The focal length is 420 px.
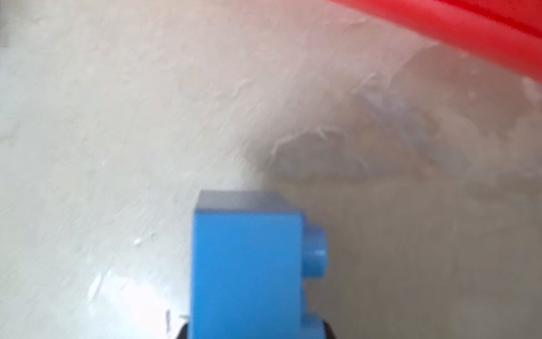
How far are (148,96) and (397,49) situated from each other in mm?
74

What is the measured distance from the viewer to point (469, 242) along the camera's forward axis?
110 mm

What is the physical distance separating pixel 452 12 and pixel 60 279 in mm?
132

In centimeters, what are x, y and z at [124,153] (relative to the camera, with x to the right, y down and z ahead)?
(-4.6, -0.5, 12.9)

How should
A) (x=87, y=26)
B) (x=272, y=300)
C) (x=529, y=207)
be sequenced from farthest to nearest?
(x=87, y=26) > (x=529, y=207) > (x=272, y=300)

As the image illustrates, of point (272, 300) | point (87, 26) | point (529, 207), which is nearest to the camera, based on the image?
point (272, 300)

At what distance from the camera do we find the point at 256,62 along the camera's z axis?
0.389ft

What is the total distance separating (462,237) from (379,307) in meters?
0.027

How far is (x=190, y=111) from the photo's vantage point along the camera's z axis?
124 millimetres

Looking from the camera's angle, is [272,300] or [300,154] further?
[300,154]

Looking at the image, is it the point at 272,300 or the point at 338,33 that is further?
the point at 338,33

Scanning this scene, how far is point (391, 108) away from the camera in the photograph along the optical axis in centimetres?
11.2

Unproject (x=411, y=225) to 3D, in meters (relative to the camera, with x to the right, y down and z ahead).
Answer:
(0.036, 0.013, 0.113)

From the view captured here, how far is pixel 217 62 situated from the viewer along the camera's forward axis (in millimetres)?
121

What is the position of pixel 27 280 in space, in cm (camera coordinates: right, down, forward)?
(-8.1, 3.3, 14.0)

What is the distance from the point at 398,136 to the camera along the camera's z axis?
112 mm

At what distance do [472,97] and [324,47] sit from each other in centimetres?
4.0

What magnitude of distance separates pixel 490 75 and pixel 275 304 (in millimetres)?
75

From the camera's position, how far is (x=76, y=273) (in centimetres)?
13.5

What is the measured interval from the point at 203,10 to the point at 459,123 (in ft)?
0.253

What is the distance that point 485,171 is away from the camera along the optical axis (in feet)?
0.354

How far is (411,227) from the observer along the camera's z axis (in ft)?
0.369

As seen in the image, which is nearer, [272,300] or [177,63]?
[272,300]
